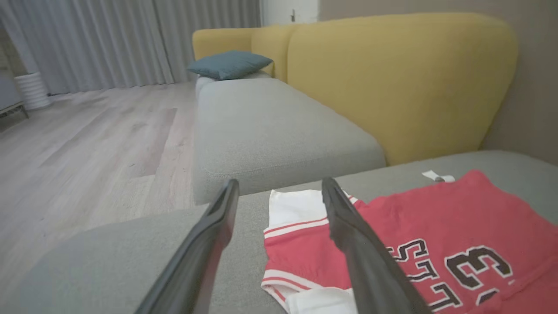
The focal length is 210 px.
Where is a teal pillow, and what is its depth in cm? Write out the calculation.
Position in the image: (229, 66)
Opposite edges: (189, 70), (270, 59)
Apparent size = √((270 - 189)² + (70 - 59)²) = 82 px
Real size ≈ 61.9 cm
Depth = focal length × real size / apparent size = 210 × 61.9 / 82 = 158.5 cm
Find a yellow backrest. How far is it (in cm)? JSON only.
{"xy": [409, 72], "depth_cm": 56.5}
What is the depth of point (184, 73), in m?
3.199
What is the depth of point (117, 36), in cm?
273.0
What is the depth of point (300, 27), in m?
1.297
